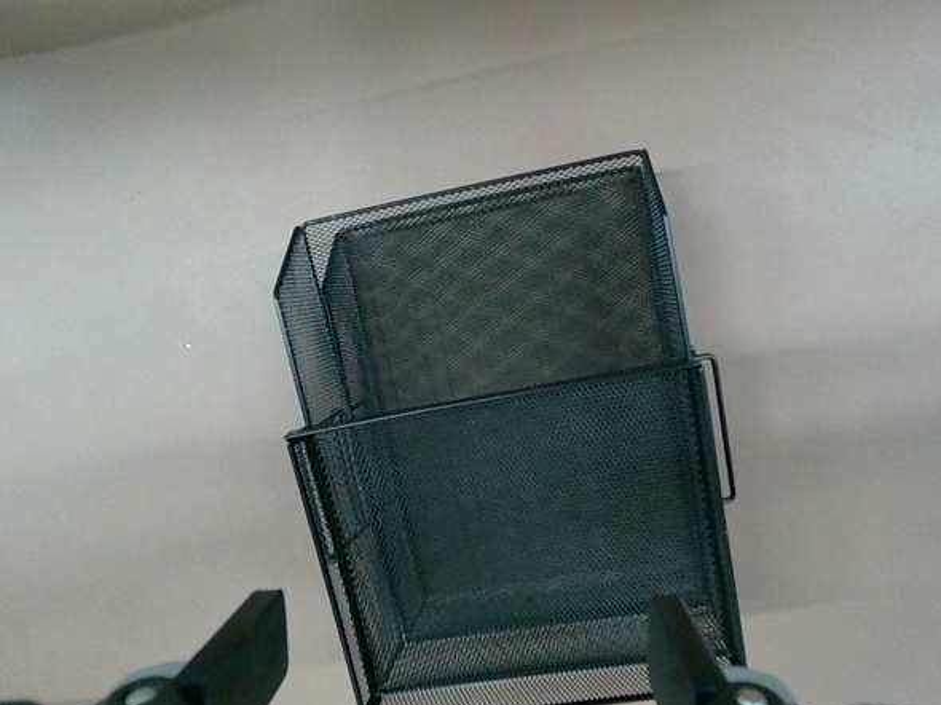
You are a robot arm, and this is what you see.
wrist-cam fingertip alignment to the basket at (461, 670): left 2 cm; down 17 cm
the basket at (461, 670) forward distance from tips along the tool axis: 24 cm
